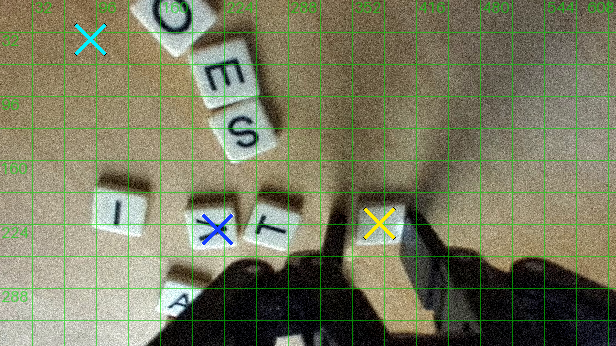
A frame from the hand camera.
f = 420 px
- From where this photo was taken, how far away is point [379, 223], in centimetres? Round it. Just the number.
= 17
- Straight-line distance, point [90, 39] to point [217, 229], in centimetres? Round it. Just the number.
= 8
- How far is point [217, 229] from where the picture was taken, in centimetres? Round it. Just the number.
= 16
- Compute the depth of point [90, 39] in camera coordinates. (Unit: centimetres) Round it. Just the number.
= 13
